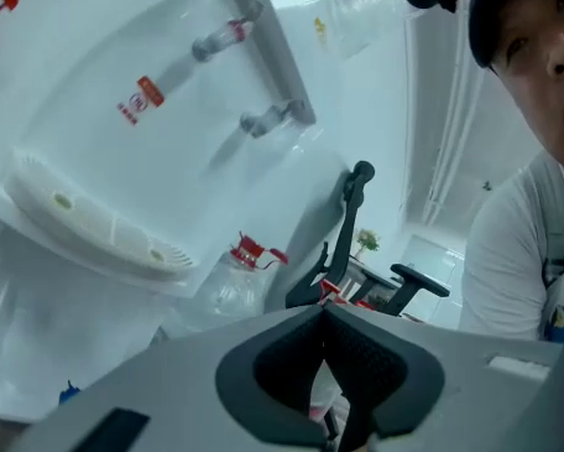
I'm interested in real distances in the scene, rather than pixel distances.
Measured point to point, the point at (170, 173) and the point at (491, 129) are 115.7 in apart.
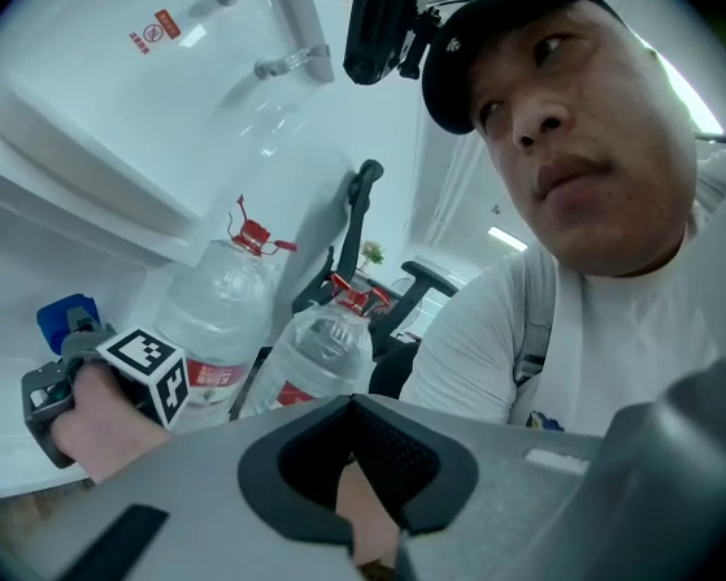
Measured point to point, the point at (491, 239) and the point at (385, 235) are 98.0 in apart.
